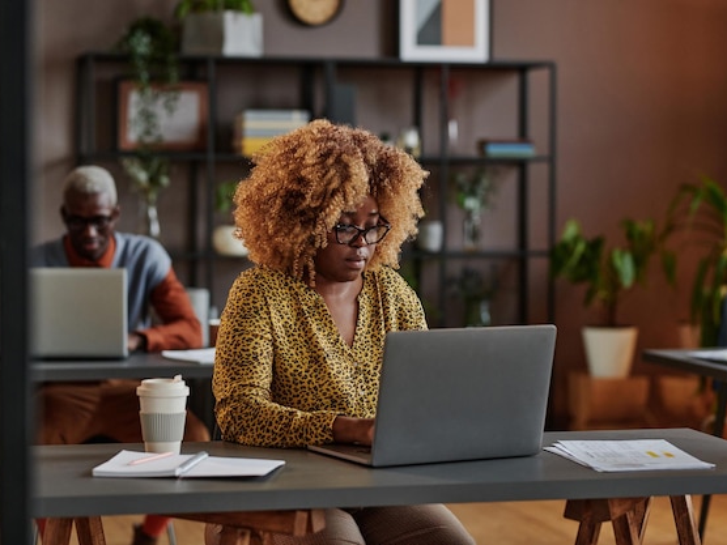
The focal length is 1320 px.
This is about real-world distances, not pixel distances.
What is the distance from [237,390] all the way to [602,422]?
163 inches

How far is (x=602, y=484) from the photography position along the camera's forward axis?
6.90 feet

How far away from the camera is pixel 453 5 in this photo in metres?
6.40

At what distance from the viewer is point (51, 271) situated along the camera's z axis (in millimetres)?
3614

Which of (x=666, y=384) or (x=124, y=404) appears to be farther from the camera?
(x=666, y=384)

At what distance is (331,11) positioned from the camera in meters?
6.39

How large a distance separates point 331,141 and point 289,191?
13cm

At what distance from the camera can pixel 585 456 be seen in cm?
228

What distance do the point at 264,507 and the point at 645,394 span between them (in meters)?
4.63

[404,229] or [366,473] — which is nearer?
[366,473]

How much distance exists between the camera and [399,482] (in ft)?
6.70

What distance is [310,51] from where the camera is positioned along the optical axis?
21.0ft

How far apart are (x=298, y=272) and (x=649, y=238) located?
3.94m

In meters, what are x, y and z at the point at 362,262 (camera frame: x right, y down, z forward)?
(0.00, -0.02, 2.68)

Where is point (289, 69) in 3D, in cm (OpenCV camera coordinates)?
(-36, -98, 639)

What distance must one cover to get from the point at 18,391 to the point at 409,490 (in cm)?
104

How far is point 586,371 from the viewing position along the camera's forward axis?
259 inches

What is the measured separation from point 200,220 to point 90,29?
1.04 m

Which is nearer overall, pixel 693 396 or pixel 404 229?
pixel 404 229

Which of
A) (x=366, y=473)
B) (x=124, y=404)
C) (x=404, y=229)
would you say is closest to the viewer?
(x=366, y=473)

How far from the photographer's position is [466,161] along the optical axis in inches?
253

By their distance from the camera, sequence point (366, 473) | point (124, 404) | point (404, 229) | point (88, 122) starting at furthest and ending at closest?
1. point (88, 122)
2. point (124, 404)
3. point (404, 229)
4. point (366, 473)

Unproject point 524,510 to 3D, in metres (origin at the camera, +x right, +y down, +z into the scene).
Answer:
(0.60, 0.88, 4.88)
